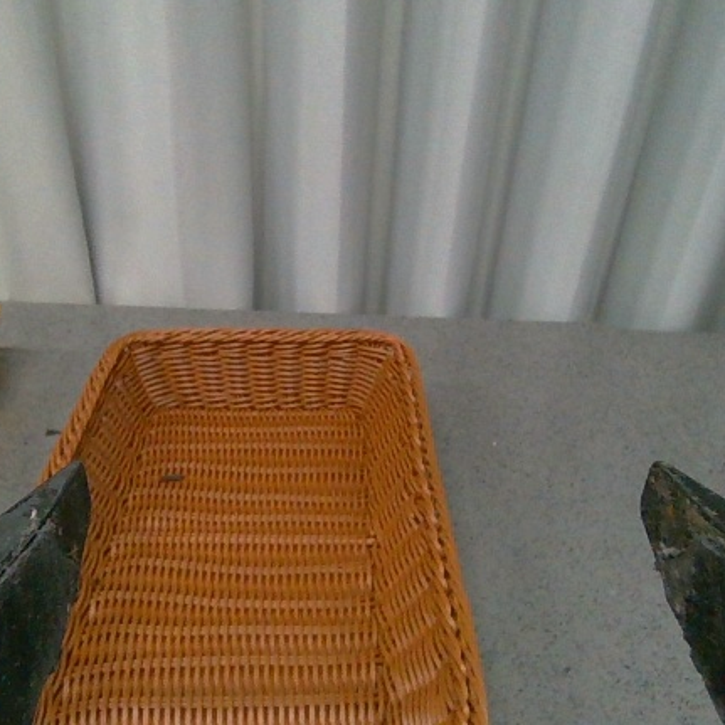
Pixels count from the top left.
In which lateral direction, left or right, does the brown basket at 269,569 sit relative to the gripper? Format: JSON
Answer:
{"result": "left"}
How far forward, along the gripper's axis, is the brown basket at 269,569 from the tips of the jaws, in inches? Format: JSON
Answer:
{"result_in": 8.3}
